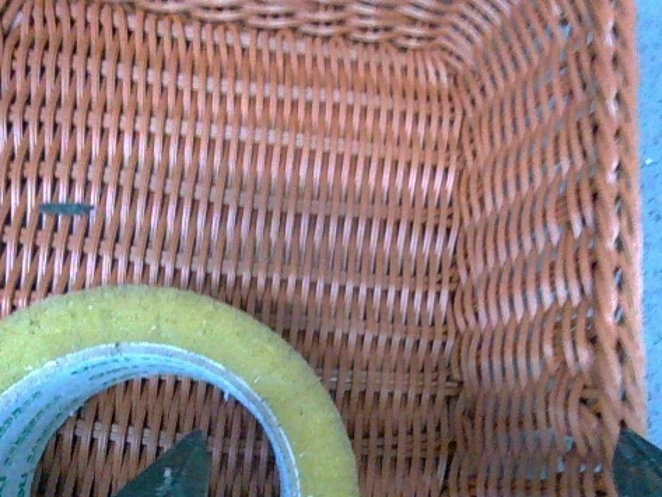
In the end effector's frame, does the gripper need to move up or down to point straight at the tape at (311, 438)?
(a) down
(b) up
(a)

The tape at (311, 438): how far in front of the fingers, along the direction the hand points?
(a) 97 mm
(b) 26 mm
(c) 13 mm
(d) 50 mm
(b)

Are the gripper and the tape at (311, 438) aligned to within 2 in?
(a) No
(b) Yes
(b)

